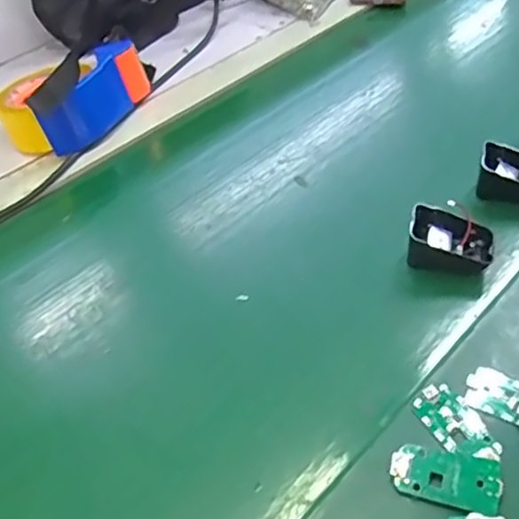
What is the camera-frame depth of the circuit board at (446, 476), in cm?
38.6
